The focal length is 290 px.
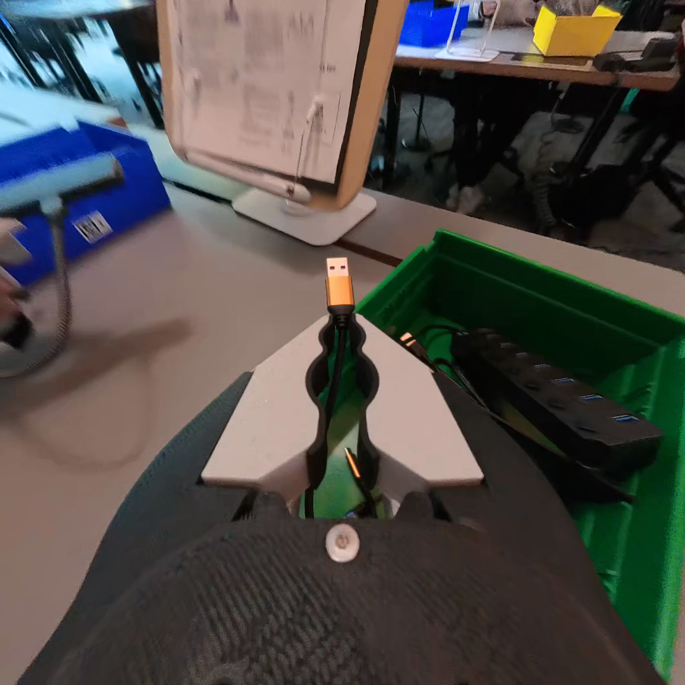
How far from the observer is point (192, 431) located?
7.4 centimetres

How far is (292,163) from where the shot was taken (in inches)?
13.34

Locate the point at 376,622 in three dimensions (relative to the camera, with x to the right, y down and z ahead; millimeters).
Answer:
(5, 40, 41)

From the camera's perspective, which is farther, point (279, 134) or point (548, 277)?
point (279, 134)

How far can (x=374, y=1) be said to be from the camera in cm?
25.4

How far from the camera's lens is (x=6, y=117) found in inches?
30.59

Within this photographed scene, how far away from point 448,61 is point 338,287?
59.12 inches

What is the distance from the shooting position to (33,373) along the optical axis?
32.6cm

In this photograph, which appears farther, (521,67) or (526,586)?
(521,67)

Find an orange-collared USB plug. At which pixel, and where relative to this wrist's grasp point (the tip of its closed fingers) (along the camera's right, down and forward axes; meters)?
(338, 285), offset (-0.002, -0.016, 0.002)

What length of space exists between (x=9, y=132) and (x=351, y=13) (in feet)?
3.169

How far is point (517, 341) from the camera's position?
306 mm

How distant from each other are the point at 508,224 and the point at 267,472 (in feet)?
6.582

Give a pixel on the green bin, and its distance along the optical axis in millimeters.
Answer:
(556,282), 249 millimeters

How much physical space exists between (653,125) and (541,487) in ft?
6.297

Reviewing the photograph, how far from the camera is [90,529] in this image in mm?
235

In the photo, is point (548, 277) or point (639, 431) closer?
point (639, 431)

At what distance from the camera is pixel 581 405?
0.619ft

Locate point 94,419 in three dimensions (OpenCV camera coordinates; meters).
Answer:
(-0.252, 0.078, 0.292)

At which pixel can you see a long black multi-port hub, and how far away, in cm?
[556, 400], 19.6 cm
